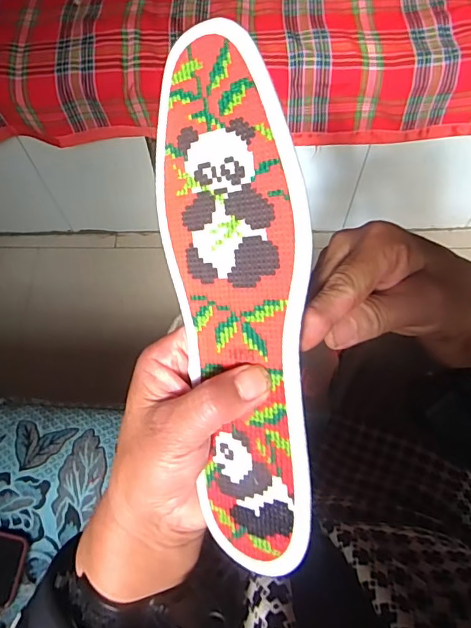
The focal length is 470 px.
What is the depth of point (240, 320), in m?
0.207
